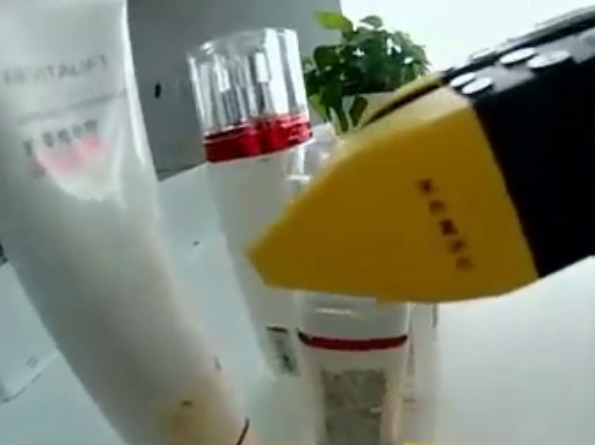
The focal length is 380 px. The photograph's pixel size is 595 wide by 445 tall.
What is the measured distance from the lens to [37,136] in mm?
66

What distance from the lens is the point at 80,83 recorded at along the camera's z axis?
7.7 cm

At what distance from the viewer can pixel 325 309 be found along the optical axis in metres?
0.08

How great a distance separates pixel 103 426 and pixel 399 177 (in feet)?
0.71

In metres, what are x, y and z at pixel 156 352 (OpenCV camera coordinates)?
(-0.038, 0.032, 0.088)

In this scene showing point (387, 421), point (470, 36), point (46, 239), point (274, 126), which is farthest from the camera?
point (470, 36)

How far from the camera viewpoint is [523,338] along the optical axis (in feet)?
0.57

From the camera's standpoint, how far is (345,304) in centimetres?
7.8

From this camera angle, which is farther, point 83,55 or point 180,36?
point 180,36

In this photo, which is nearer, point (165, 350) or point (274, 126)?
point (165, 350)

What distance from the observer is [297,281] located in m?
0.06

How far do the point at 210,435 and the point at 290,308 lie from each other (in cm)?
6.9

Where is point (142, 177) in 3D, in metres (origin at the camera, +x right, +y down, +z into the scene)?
(-0.042, -0.013, 0.094)

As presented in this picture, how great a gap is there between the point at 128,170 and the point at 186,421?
0.232 feet

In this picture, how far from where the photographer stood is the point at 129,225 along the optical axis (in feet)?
0.28

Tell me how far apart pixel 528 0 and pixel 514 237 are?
2495 mm

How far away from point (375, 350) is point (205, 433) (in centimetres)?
6.1

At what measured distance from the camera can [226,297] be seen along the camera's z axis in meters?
0.29

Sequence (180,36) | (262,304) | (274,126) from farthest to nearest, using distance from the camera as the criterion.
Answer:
(180,36), (262,304), (274,126)

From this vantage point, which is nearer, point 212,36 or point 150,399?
point 150,399

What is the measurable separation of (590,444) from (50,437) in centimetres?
29.0

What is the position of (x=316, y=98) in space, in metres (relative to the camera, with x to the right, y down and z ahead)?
(0.041, -0.303, 0.872)

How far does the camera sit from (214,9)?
2.62 meters
